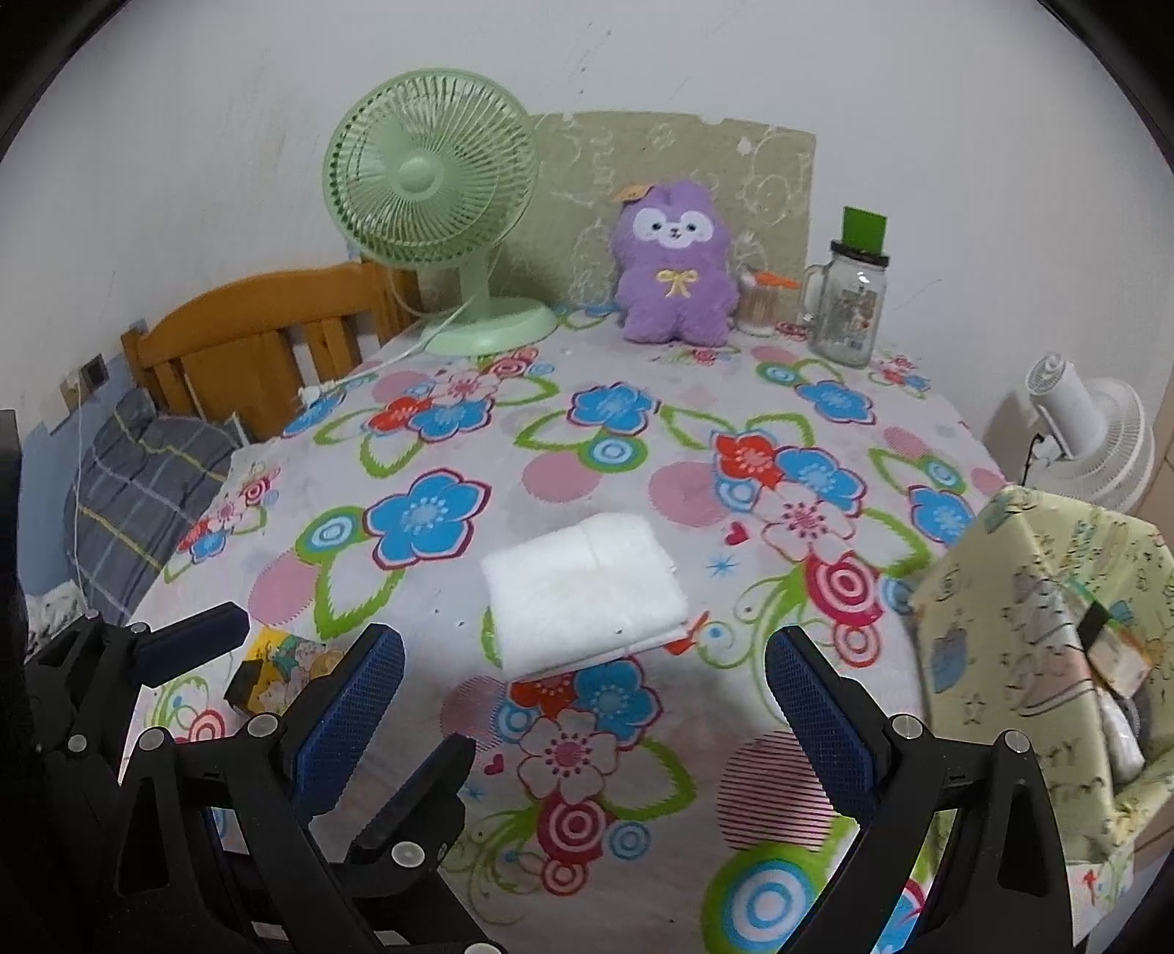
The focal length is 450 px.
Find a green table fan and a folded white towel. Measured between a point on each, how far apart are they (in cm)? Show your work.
Green table fan: at (441, 206), depth ≈ 33.5 cm
Folded white towel: at (588, 591), depth ≈ 20.3 cm
Gap across the image ≈ 33.9 cm
Depth gap = 33.5 - 20.3 = 13.2 cm
Distance = √(gap across the image² + depth gap²) = √(33.9² + 13.2²) = 36.4 cm
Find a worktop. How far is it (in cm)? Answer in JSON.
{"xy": [661, 470], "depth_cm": 30.4}
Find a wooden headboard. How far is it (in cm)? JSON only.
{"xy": [265, 338], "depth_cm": 64.8}
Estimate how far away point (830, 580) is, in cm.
22.5
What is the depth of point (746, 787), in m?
0.149
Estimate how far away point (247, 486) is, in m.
0.305
